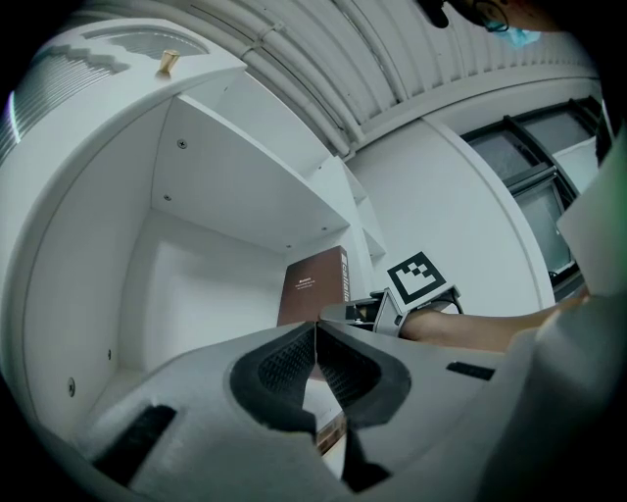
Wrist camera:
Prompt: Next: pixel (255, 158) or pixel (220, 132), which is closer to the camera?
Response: Pixel (220, 132).

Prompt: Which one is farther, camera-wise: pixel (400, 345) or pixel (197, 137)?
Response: Pixel (197, 137).

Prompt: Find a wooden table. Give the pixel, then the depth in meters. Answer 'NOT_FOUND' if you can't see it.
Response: NOT_FOUND

